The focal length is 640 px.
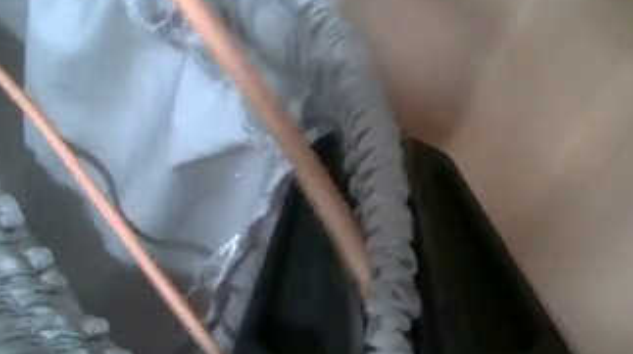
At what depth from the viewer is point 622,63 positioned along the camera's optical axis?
34.1 cm

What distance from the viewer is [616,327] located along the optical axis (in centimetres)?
51.2

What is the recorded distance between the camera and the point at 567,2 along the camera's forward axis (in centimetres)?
32.4

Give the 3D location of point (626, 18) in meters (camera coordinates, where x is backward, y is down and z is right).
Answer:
(-0.321, -0.081, 0.158)

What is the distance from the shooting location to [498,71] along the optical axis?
363 mm

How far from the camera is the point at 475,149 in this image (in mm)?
408

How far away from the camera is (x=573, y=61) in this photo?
348 millimetres

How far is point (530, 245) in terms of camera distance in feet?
1.506

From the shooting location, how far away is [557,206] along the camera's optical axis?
1.397 feet

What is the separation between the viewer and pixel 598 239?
17.34 inches
